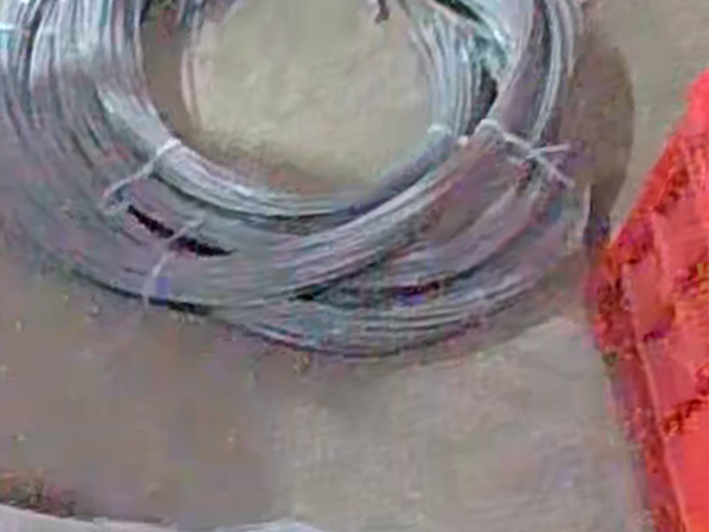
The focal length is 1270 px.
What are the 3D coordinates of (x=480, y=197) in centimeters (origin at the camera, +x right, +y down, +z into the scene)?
(11.3, -6.3, 117.3)

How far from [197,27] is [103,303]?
334 millimetres

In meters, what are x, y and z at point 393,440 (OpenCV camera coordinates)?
(0.035, 0.160, 1.183)

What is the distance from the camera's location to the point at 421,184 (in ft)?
3.85

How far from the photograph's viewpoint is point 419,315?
120.0cm

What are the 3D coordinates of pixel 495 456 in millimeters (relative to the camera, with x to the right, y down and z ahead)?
(124, 169, 1160)

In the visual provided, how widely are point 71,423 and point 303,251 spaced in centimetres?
28.2

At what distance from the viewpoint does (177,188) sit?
1226 mm

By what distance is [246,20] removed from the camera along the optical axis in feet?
4.58

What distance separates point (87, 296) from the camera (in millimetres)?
1240

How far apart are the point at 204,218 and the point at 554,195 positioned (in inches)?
12.95

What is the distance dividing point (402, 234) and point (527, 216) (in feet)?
0.38

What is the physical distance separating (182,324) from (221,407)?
0.09 metres

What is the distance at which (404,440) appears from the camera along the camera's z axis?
118.2cm

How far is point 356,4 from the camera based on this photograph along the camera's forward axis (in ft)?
4.64

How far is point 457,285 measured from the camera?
119.2 centimetres

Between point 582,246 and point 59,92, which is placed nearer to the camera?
point 582,246

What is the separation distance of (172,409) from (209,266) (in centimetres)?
14.3

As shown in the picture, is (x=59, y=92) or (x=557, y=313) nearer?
(x=557, y=313)

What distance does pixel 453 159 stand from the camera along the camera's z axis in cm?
116.6

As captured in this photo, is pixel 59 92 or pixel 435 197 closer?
pixel 435 197
